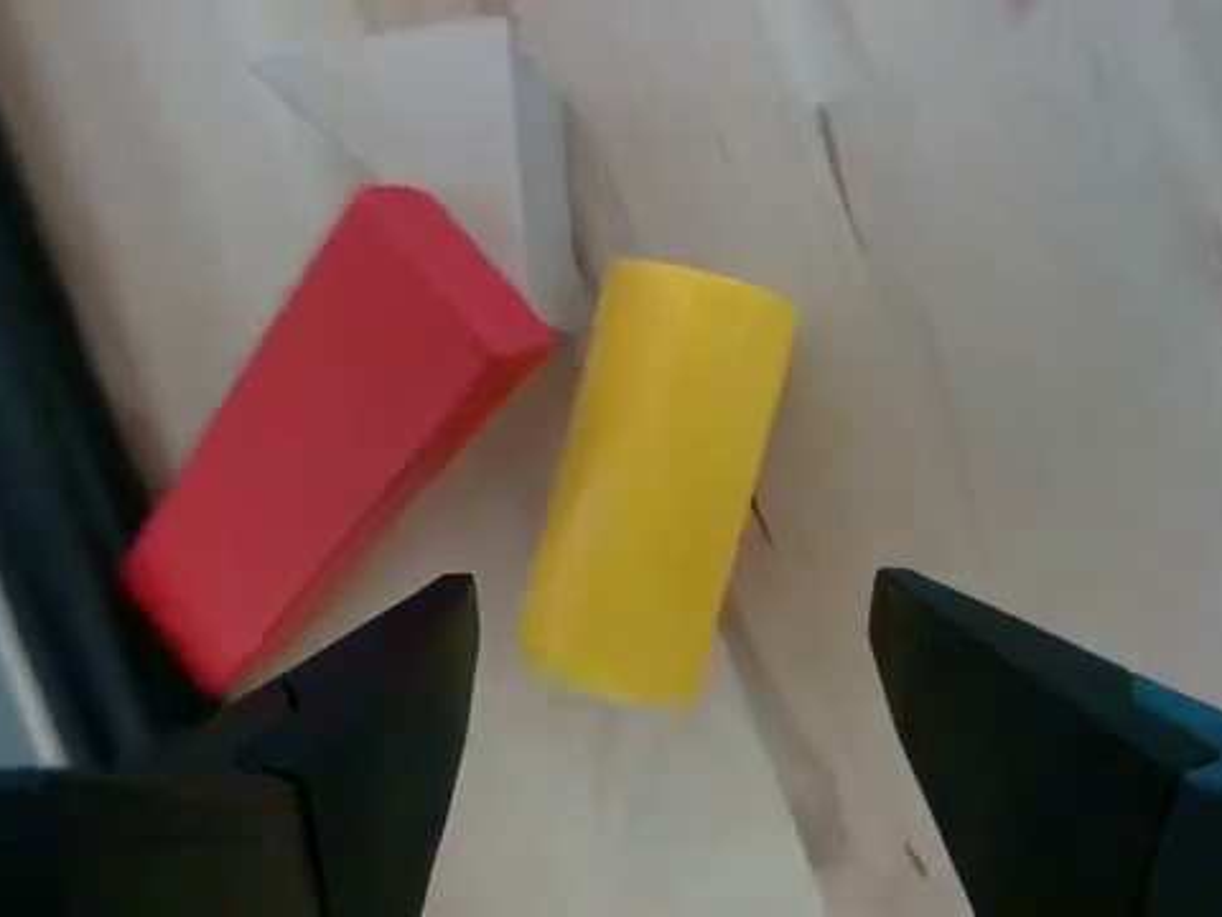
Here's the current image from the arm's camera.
> Next: overall length of the yellow cylinder.
[A] 2.9 cm [B] 5.9 cm
[B] 5.9 cm
> Looking at this photo, what's the depth of the yellow cylinder?
[A] 18.0 cm [B] 11.2 cm
[B] 11.2 cm
> Quick check: how far is the red wedge at pixel (322, 434) from the pale wood block at pixel (436, 128)?
[A] 2.6 cm [B] 7.6 cm [C] 4.5 cm
[C] 4.5 cm
> I'm curious how wide the yellow cylinder is.
[A] 1.8 cm [B] 2.8 cm
[B] 2.8 cm
> Please report the distance between the lens and the pale wood block.
[A] 20.8 cm [B] 38.7 cm [C] 11.2 cm
[C] 11.2 cm
> What's the range from the camera to the red wedge?
[A] 5.3 cm [B] 11.4 cm
[B] 11.4 cm
